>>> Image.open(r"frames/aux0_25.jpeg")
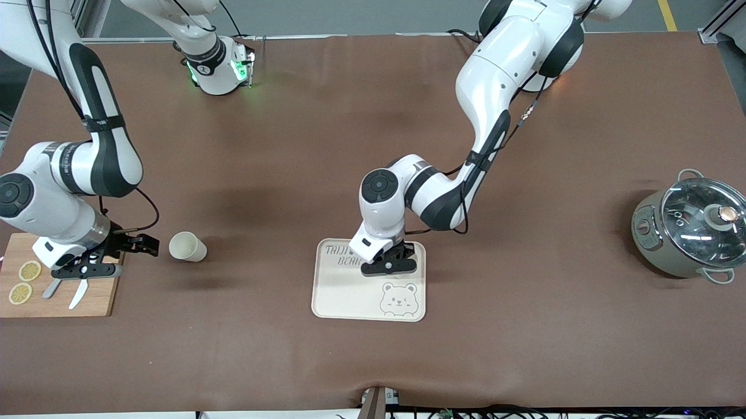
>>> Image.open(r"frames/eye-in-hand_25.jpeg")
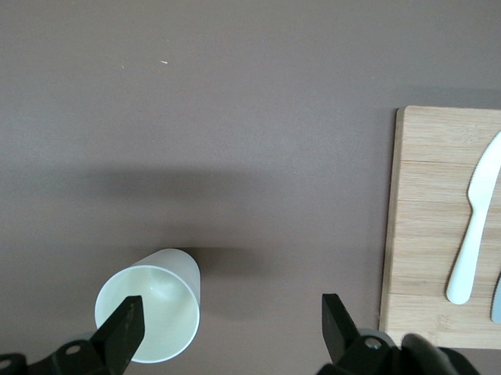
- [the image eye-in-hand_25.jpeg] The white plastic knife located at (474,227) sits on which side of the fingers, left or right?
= right
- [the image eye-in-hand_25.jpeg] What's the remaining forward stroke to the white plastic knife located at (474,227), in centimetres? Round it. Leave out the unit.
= 12
